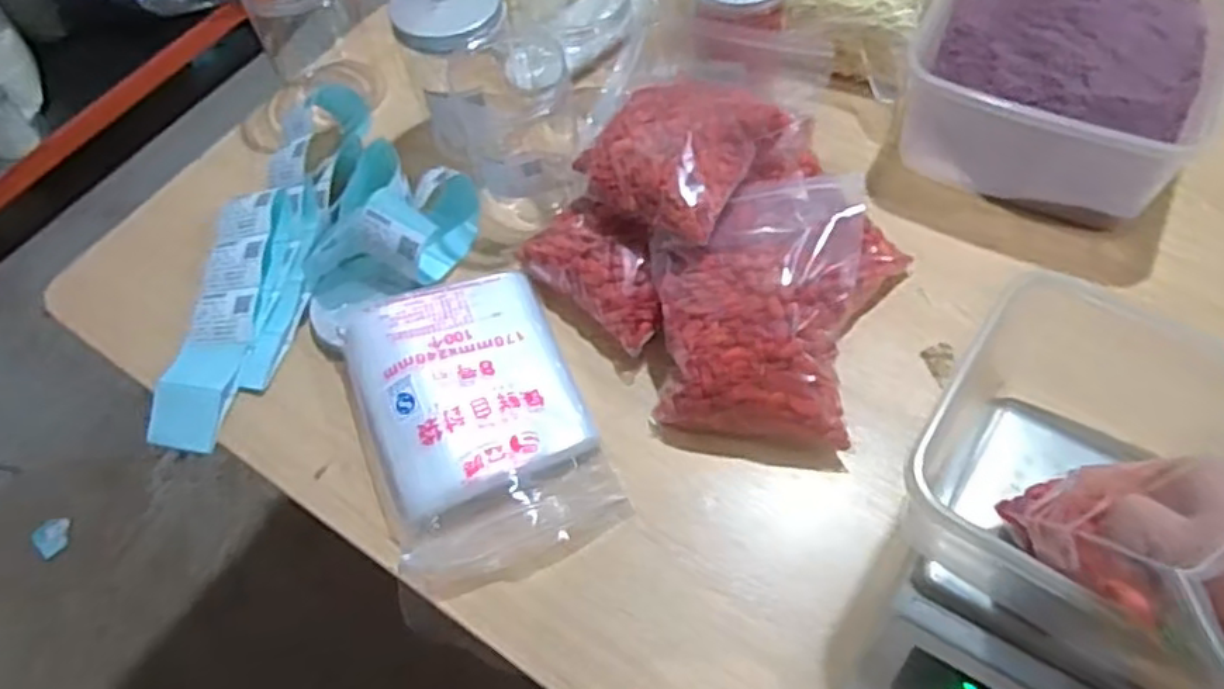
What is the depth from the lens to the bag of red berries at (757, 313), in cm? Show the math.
Edge pixels: (762, 180), (761, 438)
Actual size across the line of sight ≈ 20.6 cm
Size in the image = sqrt((762 - 761)^2 + (438 - 180)^2) = 258 px
Focal length ≈ 850 px
Depth = focal length * actual size / size in the image = 850 * 20.6 / 258 = 67.9 cm
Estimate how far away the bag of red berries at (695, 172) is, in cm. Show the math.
Edge pixels: (734, 88), (630, 220)
Actual size across the line of sight ≈ 13.8 cm
Size in the image = sqrt((734 - 630)^2 + (220 - 88)^2) = 168 px
Depth = focal length * actual size / size in the image = 850 * 13.8 / 168 = 69.8 cm
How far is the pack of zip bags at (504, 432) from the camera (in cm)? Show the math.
Edge pixels: (429, 287), (525, 574)
Actual size across the line of sight ≈ 24.0 cm
Size in the image = sqrt((525 - 429)^2 + (574 - 287)^2) = 303 px
Depth = focal length * actual size / size in the image = 850 * 24.0 / 303 = 67.3 cm
